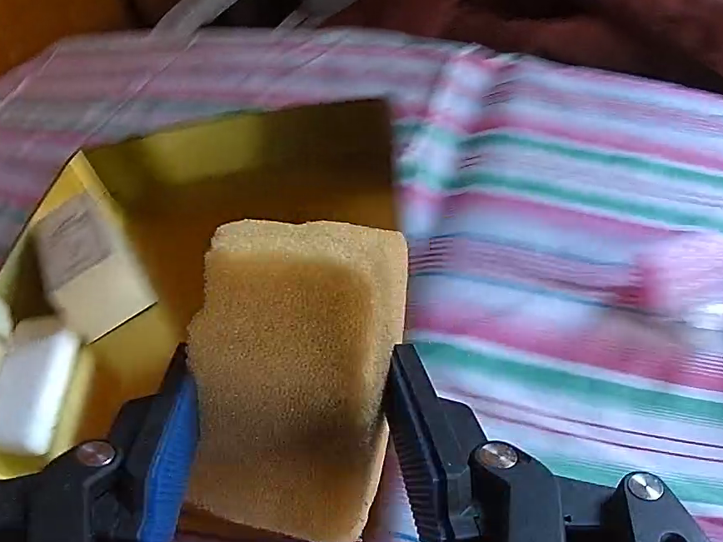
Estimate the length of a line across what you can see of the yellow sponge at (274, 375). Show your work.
True size ≈ 4.1 cm
Edges: (189, 363), (382, 391)
Size in the image = √((382 − 189)² + (391 − 363)²) = 195 px
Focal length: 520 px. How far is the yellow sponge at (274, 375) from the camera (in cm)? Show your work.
Depth = focal length × true size ÷ size in the image = 520 × 4.1 ÷ 195 = 10.9 cm
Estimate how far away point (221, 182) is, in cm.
40.2
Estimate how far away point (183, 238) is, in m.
0.370
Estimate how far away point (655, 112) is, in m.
0.334
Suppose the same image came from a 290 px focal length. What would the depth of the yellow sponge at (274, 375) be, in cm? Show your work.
Depth = focal length × true size ÷ size in the image = 290 × 4.1 ÷ 195 = 6.1 cm
